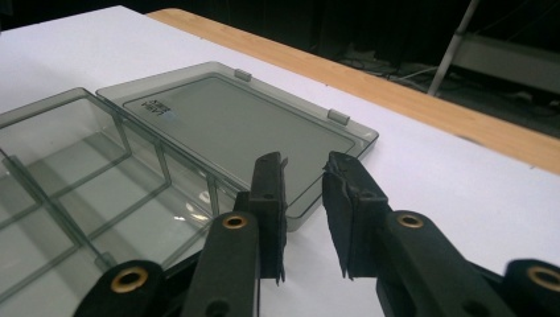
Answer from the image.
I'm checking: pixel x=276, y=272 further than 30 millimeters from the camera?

Yes.

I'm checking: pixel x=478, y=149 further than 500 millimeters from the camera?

No.

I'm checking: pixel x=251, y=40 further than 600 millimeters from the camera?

No.

